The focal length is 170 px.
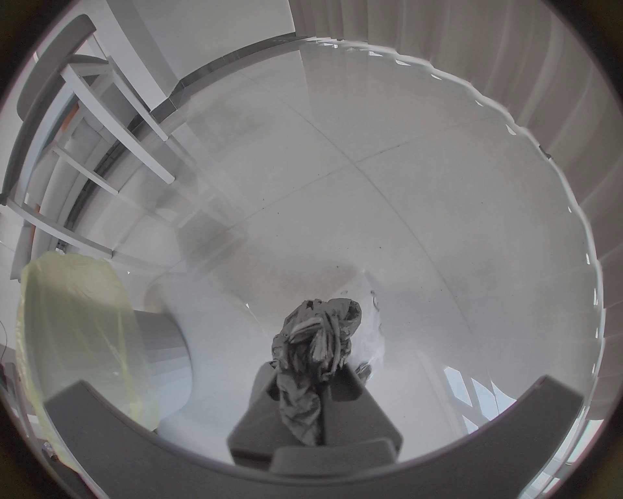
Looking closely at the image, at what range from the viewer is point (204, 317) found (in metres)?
0.23

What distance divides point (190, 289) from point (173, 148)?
537 millimetres

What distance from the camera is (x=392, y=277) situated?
8.13 inches

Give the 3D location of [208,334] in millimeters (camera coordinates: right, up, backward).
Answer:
(-158, -131, -218)

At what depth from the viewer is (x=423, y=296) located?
192 millimetres

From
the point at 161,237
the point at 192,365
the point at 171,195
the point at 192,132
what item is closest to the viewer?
the point at 192,365

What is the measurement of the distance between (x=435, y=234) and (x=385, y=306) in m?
0.13

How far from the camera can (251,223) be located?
0.867 ft

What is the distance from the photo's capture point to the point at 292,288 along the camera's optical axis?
222mm

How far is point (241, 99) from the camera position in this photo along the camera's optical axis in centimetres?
45.5

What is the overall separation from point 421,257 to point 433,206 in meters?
0.09

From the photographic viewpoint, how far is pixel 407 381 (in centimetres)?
16.2

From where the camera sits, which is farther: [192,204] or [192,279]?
[192,204]

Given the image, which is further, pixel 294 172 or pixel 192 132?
pixel 192 132

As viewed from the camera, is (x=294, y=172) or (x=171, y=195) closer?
(x=294, y=172)

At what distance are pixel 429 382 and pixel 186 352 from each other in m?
0.36

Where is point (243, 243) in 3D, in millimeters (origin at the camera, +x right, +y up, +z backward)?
(-106, 9, -255)

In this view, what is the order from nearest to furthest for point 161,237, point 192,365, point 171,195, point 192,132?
point 192,365 → point 161,237 → point 171,195 → point 192,132

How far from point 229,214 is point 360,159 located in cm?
25.2

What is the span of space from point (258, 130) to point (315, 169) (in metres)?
0.22

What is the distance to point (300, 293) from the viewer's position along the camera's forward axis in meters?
0.22

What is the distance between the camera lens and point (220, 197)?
29.7 centimetres

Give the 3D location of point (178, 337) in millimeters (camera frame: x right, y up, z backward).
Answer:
(-217, -144, -212)
